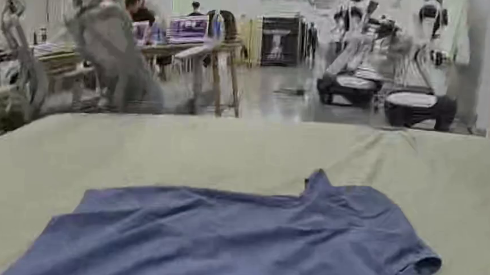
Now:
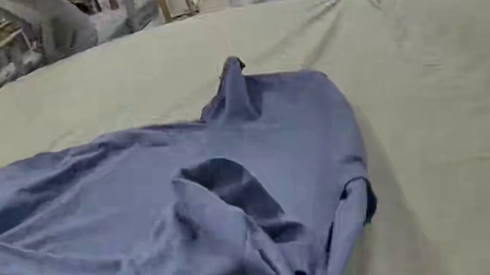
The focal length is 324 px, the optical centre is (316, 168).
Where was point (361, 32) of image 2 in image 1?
[402, 166]
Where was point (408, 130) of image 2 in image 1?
[437, 242]
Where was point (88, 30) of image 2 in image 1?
[156, 96]
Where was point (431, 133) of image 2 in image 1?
[452, 246]
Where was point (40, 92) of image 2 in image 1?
[112, 137]
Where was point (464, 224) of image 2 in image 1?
out of view
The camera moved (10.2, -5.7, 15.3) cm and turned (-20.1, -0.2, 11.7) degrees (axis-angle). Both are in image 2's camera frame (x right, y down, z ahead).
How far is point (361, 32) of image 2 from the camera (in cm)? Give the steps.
Match in image 1: (402, 166)
Lens distortion: too large to triangulate
Depth ~ 61.5 cm
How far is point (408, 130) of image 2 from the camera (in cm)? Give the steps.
Match in image 1: (437, 242)
Lens distortion: too large to triangulate
Depth ~ 36.2 cm
